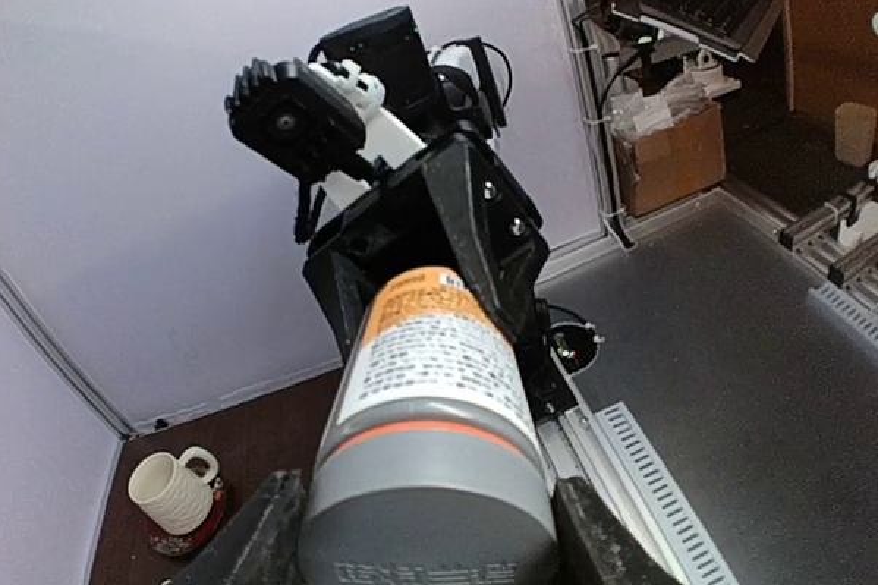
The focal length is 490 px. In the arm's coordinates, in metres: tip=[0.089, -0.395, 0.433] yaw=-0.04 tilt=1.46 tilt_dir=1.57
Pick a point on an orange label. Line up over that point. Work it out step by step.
Orange label: at (427, 291)
Spot straight below the gripper: (427, 504)
Offset right in the image ≈ 0.002 m
Offset up in the image ≈ 0.067 m
Image right, in the arm's axes = (cos(yaw), sin(yaw)) = (cos(-0.04), sin(-0.04)) = (0.999, -0.040)
Image up, in the arm's axes = (-sin(yaw), cos(yaw)) = (0.040, 0.999)
Move = offset right * image right + offset up * image up = 0.002 * (0.999, -0.040) + 0.067 * (0.040, 0.999) = (0.005, 0.067) m
New position = tip + move = (0.089, -0.395) + (0.005, 0.067) = (0.094, -0.328) m
Length of the move = sqrt(0.005^2 + 0.067^2) = 0.067 m
Lined up to begin with (within 0.02 m)? 0.067 >= 0.02, so no
